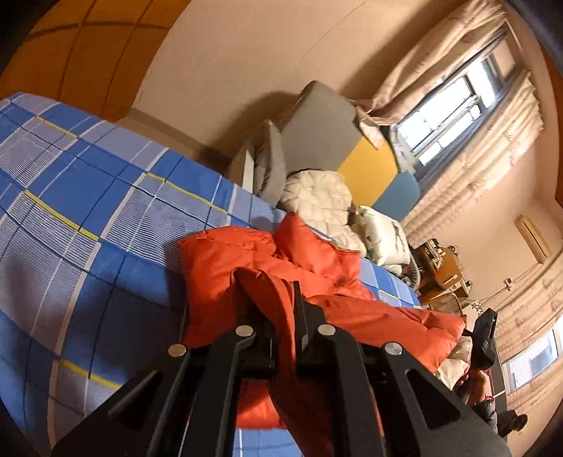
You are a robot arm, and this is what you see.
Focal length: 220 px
**Question:** How big is the depth gap between the spot at pixel (x=293, y=232) and the orange puffer jacket @ (x=225, y=257)?
**Answer:** ~126 mm

**Question:** The spot at pixel (x=293, y=232) from the orange puffer jacket @ (x=225, y=257), distance?
**Answer:** ~154 mm

**Question:** The spot at pixel (x=151, y=137) from the spot at pixel (x=239, y=195), distance?
**Answer:** ~1157 mm

**Question:** Please report the distance between the lens and the spot at pixel (x=239, y=195).
**Answer:** ~437 mm

**Question:** Along the viewing direction, how far away is the spot at pixel (x=130, y=107)?
**Answer:** ~1017 mm

**Question:** Calculate the distance from the spot at pixel (x=373, y=220) to the spot at pixel (x=130, y=107).
**Answer:** ~1697 mm

